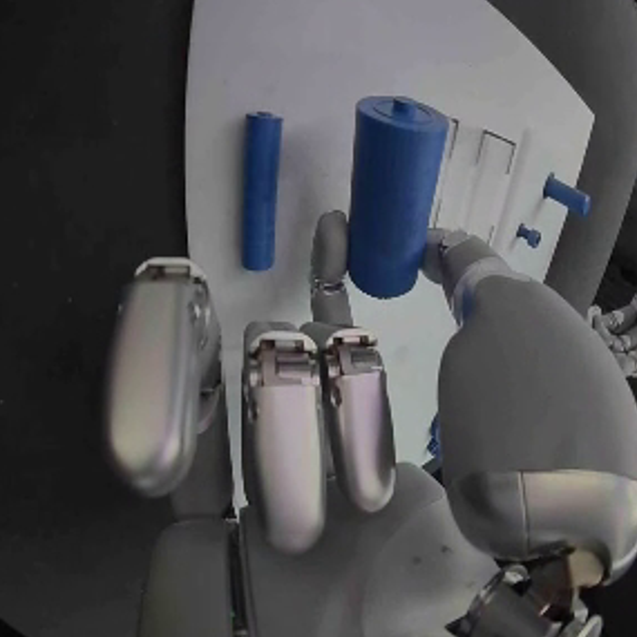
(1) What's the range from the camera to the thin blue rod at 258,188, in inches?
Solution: About 4 inches
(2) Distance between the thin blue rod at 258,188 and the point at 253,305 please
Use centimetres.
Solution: About 5 centimetres
